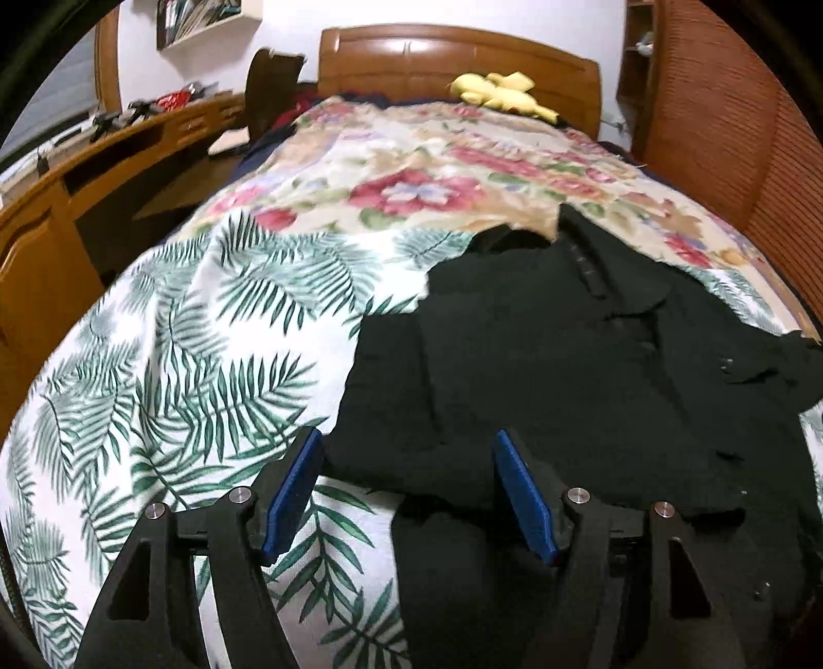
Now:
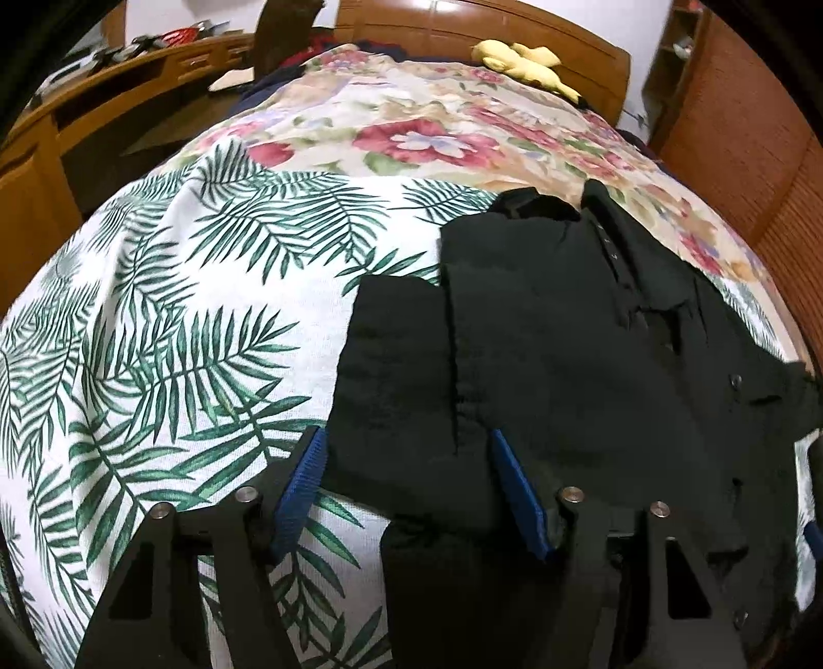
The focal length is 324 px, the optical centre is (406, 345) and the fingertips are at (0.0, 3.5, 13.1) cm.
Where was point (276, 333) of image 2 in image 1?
[300, 372]
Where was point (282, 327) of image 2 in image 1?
[303, 367]
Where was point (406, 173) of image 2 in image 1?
[396, 226]
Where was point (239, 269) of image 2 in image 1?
[263, 324]
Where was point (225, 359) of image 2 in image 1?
[259, 396]
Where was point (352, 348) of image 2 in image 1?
[355, 370]
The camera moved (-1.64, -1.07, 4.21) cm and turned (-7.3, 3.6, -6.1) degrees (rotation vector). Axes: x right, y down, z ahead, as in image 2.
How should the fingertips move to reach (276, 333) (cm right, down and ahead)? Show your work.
Same point in image 1: (300, 372)
Lens distortion: small
Corrected for the turn = (300, 372) rotated by (7.3, -3.6, 6.1) degrees = (277, 318)
Shift in y = 318 − 333 = -15 px
Pixels from centre = 318 − 345 = -27 px
Depth = (focal length × move down − pixels from centre × move ahead) / shift = (324 × (-1.07) − (-27) × 4.21) / (-15) = (-346.68 − (-113.67)) / (-15) = -233.01 / (-15) = 15.5 cm
Right of the camera ≈ -6.6 cm
Down from the camera ≈ -0.6 cm
Offset = (right, down, depth) − fingertips = (-6.6, -0.6, 15.5) − (0.0, 3.5, 13.1) = (-6.6, -4.1, 2.4) cm
Between the fingers? no
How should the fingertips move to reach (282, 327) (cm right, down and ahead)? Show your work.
Same point in image 1: (303, 367)
Lens distortion: too large to triangulate
Depth ≈ 15.7 cm
Right of the camera ≈ -6.4 cm
Down from the camera ≈ -1.0 cm
Offset = (right, down, depth) − fingertips = (-6.4, -1.0, 15.7) − (0.0, 3.5, 13.1) = (-6.4, -4.5, 2.6) cm
Between the fingers? no
